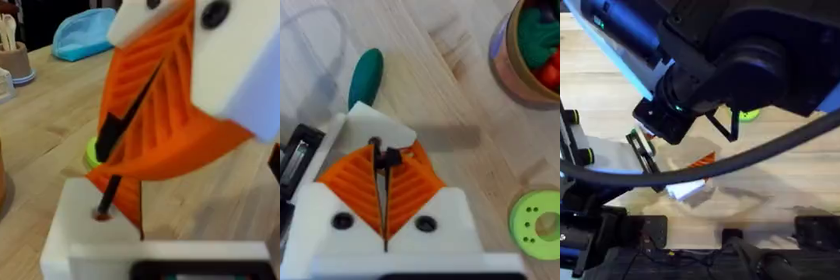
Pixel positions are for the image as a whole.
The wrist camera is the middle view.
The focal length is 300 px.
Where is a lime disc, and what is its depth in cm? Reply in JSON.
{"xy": [546, 223], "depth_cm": 39.2}
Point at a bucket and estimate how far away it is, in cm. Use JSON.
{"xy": [506, 66], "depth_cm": 33.1}
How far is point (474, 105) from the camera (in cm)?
39.1
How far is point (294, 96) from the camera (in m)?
0.397
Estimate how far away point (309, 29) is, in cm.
39.2
